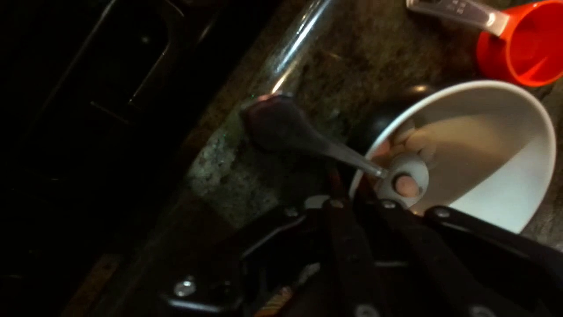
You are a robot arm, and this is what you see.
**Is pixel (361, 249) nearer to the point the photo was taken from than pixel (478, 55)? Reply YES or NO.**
YES.

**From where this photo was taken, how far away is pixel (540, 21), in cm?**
About 22.3 centimetres.

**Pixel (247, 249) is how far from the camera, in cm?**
About 9.9 centimetres.

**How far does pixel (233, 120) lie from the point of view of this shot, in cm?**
About 20.2 centimetres.

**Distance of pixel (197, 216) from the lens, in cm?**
About 20.9 centimetres.

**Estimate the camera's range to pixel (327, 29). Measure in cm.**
About 19.5 centimetres.

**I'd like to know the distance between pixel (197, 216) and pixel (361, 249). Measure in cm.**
About 14.0 centimetres.

